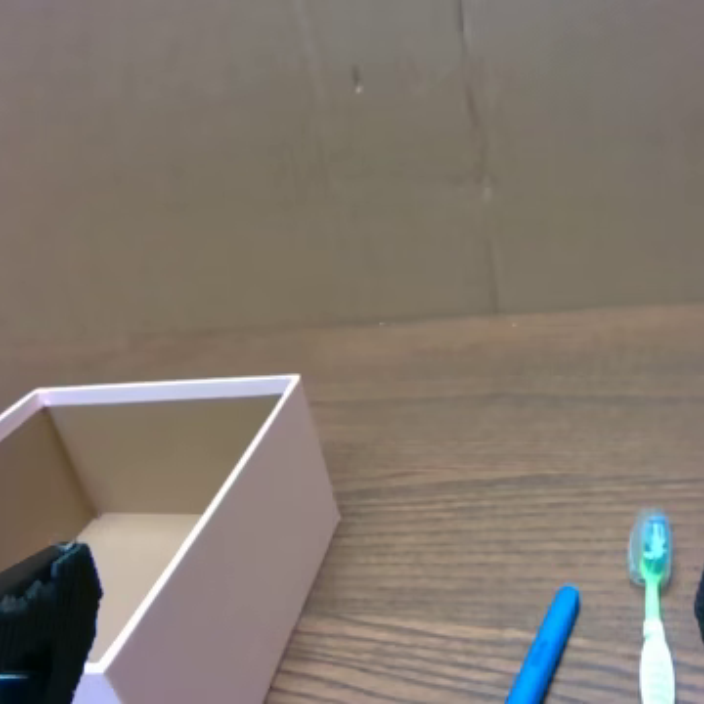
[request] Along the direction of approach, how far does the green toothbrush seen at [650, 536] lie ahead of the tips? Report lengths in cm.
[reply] Approx. 17.5 centimeters.
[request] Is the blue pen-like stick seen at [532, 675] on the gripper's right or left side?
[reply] Right.
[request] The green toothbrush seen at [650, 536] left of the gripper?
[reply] No.
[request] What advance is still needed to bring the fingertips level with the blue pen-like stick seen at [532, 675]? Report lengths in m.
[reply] Approx. 0.112 meters.
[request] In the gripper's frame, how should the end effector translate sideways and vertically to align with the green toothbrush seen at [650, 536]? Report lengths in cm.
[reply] 12.8 centimeters right, then 14.3 centimeters down.
